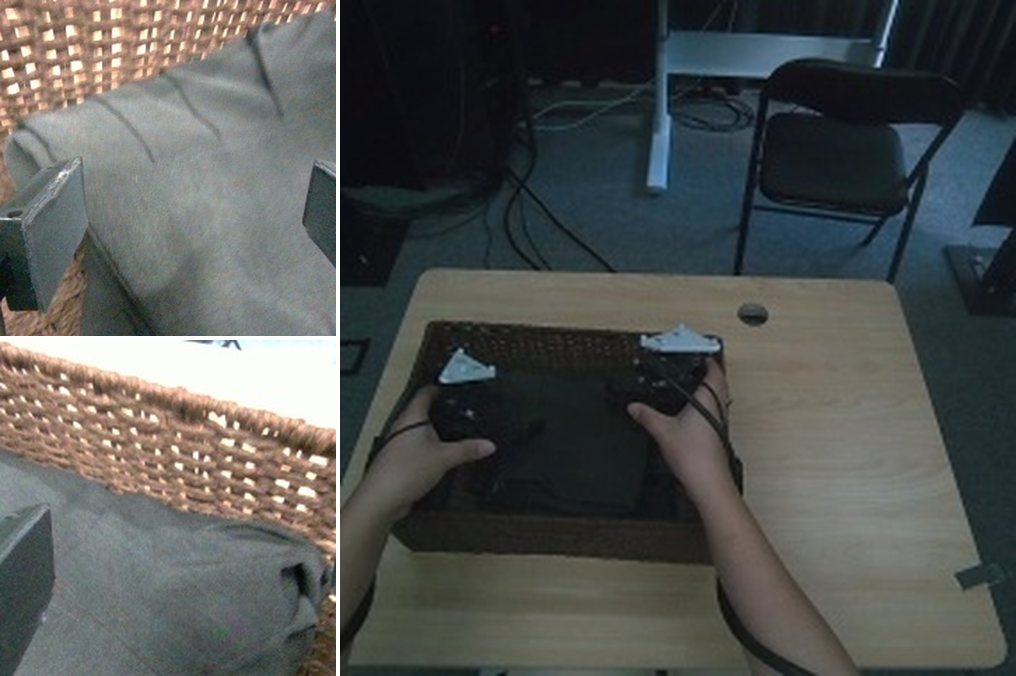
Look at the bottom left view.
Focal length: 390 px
The depth of the point at (x=333, y=515) is 163 mm.
Between the basket near (x=241, y=431) and the point at (x=83, y=471), the more distant from the lens is the point at (x=83, y=471).
The depth at the point at (x=116, y=528) is 201 mm.
